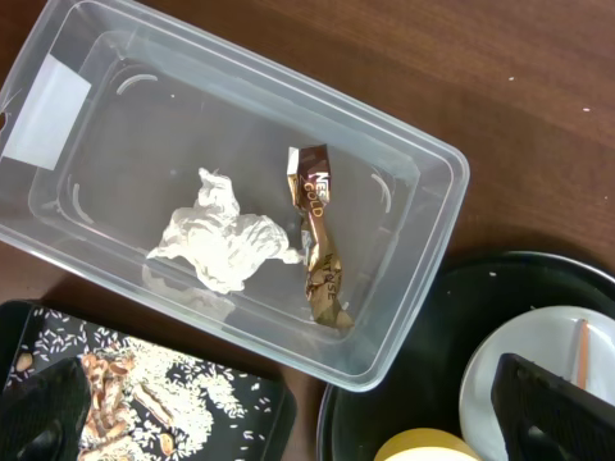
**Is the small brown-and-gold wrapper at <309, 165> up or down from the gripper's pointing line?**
Down.

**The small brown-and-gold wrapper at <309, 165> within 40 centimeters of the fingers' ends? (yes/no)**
Yes.

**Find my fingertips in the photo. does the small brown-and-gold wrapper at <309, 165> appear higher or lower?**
Higher.

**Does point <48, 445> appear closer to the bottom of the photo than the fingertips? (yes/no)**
Yes.

